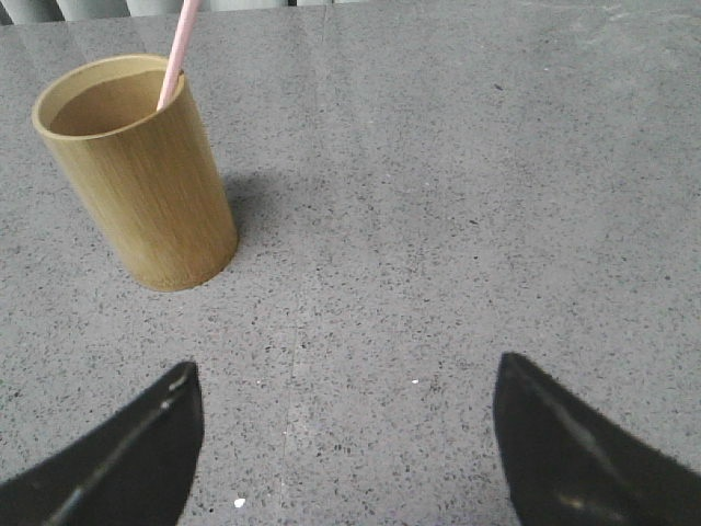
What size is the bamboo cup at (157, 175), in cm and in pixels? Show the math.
True size ≈ 14.5 cm
Opposite edges: (86, 64), (218, 271)
Size in the image = √((218 - 86)² + (271 - 64)²) = 246 px
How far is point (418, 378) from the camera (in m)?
0.307
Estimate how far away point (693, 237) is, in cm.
35.9
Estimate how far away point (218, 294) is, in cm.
35.6
